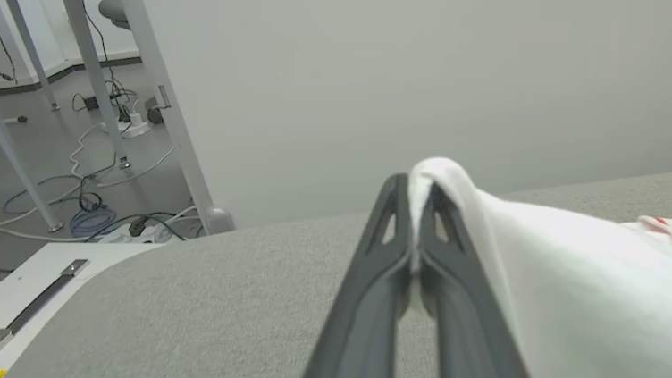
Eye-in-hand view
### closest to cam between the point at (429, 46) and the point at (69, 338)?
the point at (69, 338)

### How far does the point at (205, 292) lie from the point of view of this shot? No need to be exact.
approximately 40 centimeters

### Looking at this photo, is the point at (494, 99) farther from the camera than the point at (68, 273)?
no

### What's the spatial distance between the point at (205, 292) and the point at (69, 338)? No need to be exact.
approximately 12 centimeters

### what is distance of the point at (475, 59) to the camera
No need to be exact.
approximately 58 centimeters

